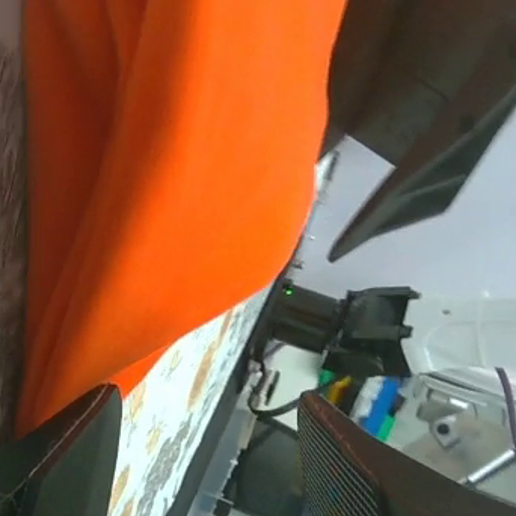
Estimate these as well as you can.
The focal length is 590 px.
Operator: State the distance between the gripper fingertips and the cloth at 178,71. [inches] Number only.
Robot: 3.3
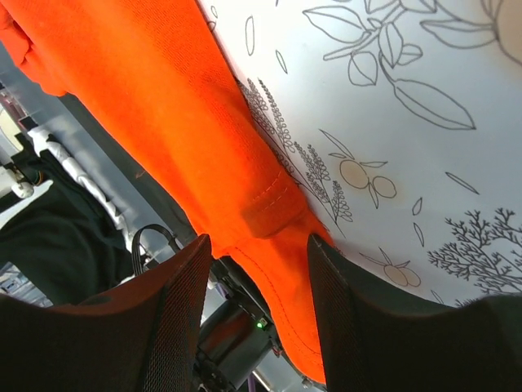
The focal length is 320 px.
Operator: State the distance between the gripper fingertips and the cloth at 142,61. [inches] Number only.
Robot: 3.5
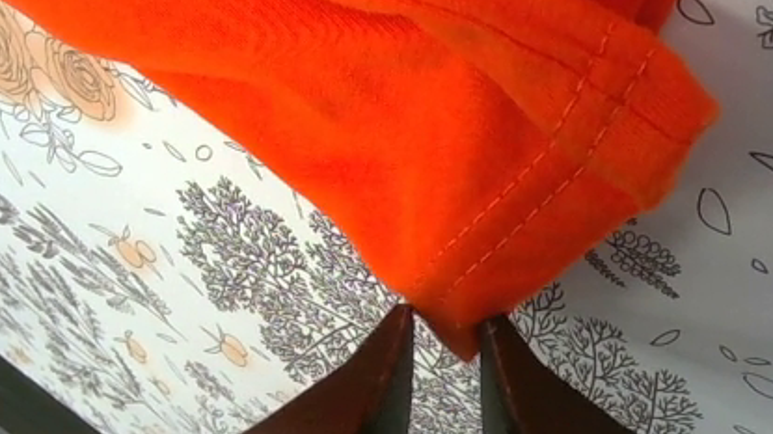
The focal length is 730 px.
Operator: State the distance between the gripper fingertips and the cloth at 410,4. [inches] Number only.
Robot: 2.6
